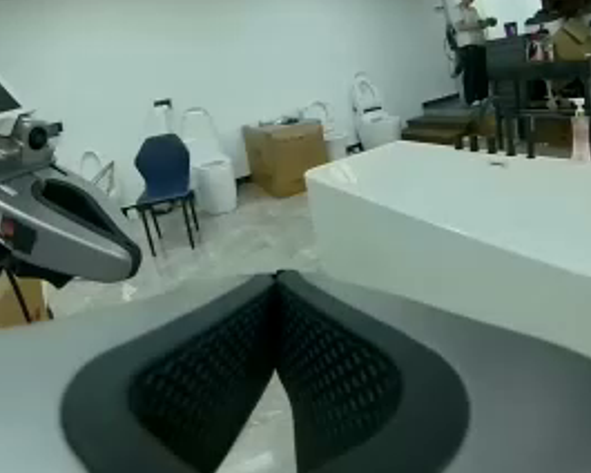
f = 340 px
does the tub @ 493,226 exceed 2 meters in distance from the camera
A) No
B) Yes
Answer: A) No
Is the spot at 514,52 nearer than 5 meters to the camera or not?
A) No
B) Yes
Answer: B) Yes
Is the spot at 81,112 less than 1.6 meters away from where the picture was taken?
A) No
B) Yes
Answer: A) No
